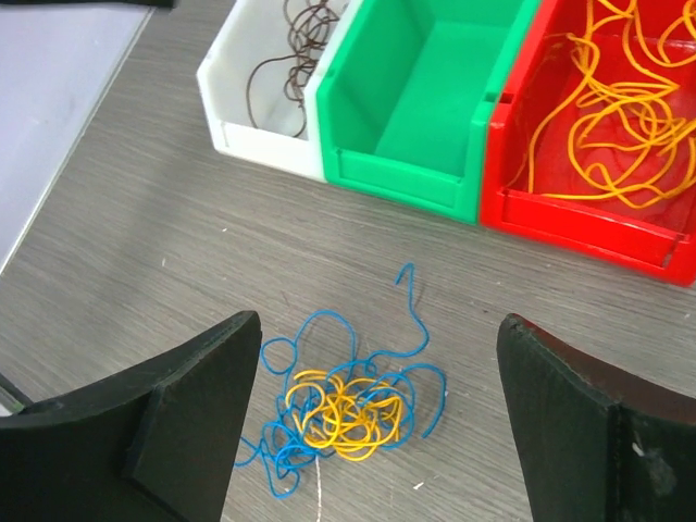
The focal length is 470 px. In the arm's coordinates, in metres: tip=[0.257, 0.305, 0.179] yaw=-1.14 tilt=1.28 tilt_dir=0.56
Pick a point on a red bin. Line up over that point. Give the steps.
Red bin: at (657, 238)
Spot straight below the gripper: (480, 386)
Error right in the picture ≈ 0.105 m
Error up in the picture ≈ 0.062 m
Picture right, in the arm's axes = (cos(yaw), sin(yaw)) = (cos(-1.14), sin(-1.14)) = (0.418, -0.909)
Picture up, in the arm's axes = (-sin(yaw), cos(yaw)) = (0.909, 0.418)
Move = error right · picture right + error up · picture up = 0.105 · (0.418, -0.909) + 0.062 · (0.909, 0.418) = (0.100, -0.070) m
New position = tip + move = (0.257, 0.305) + (0.100, -0.070) = (0.357, 0.235) m
Length of the move = √(0.100² + (-0.070)²) = 0.122 m
Lined up already (within 0.02 m)? 0.122 ≥ 0.02, so no
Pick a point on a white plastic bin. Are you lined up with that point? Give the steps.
White plastic bin: at (250, 40)
Spot straight below the gripper: (480, 386)
Error right in the picture ≈ -0.152 m
Error up in the picture ≈ 0.276 m
Picture right, in the arm's axes = (cos(yaw), sin(yaw)) = (cos(-1.14), sin(-1.14)) = (0.418, -0.909)
Picture up, in the arm's axes = (-sin(yaw), cos(yaw)) = (0.909, 0.418)
Move = error right · picture right + error up · picture up = -0.152 · (0.418, -0.909) + 0.276 · (0.909, 0.418) = (0.187, 0.254) m
New position = tip + move = (0.257, 0.305) + (0.187, 0.254) = (0.444, 0.559) m
Length of the move = √(0.187² + 0.254²) = 0.315 m
Lined up (within 0.02 m)? 0.315 ≥ 0.02, so no
